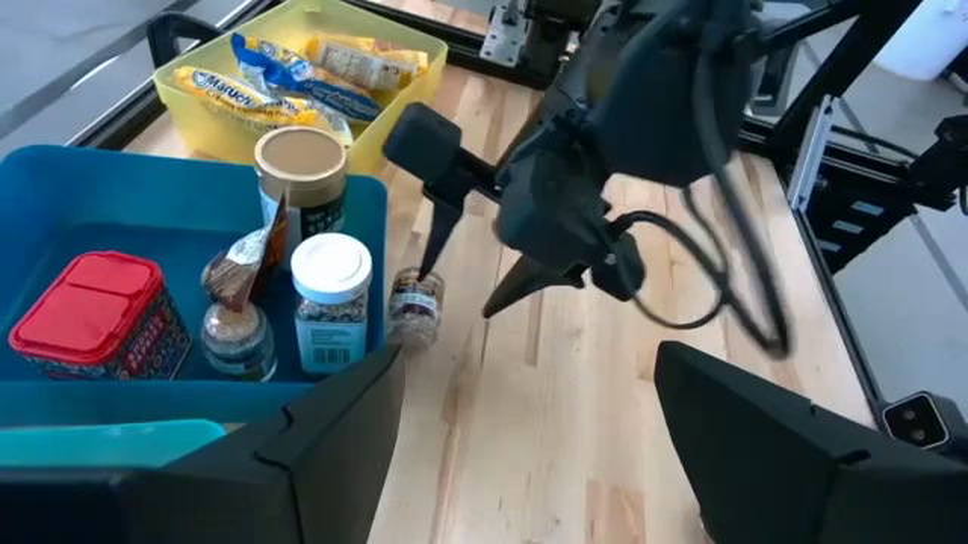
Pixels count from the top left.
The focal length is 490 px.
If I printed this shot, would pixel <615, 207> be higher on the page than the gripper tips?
yep
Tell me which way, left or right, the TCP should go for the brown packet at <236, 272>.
left
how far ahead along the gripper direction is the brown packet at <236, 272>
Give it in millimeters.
~190 millimeters
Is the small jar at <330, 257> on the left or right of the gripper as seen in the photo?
left
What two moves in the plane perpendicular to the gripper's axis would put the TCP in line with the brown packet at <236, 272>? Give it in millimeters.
168 millimeters to the left, then 47 millimeters down
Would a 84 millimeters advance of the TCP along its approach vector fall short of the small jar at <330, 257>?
yep
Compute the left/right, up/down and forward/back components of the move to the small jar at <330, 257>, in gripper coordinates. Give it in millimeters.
102 millimeters to the left, then 31 millimeters down, then 172 millimeters forward
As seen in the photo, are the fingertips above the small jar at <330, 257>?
nope
